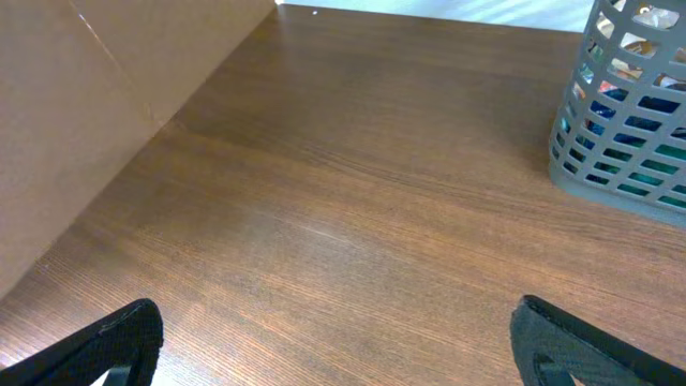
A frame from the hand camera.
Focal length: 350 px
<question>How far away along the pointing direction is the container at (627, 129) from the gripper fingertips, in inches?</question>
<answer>That'd be 9.3 in.</answer>
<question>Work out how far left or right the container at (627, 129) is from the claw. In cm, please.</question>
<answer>About 25.8 cm to the right.</answer>
